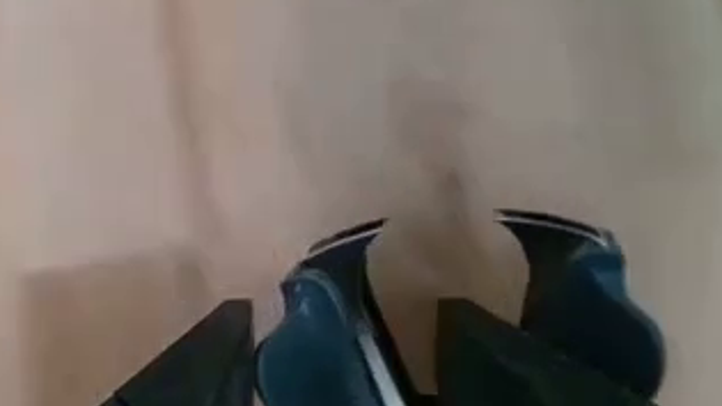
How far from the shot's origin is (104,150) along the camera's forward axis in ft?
0.413

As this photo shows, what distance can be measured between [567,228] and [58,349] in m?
0.086

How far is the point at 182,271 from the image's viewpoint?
0.122 meters

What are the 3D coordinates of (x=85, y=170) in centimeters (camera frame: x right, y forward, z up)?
(-4.8, 12.6, 0.6)

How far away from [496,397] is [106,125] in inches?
3.18

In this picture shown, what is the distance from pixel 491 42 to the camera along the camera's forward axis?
11.8 centimetres

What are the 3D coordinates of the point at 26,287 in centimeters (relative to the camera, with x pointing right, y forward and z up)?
(-5.9, 12.5, -1.5)

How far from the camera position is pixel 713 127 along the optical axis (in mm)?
114

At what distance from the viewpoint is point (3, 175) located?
128 millimetres

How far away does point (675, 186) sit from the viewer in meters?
0.114

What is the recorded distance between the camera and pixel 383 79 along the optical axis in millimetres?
121

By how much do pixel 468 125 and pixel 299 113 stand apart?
1.08 inches

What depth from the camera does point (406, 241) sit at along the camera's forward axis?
0.390ft

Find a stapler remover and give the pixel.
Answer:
(393, 388)
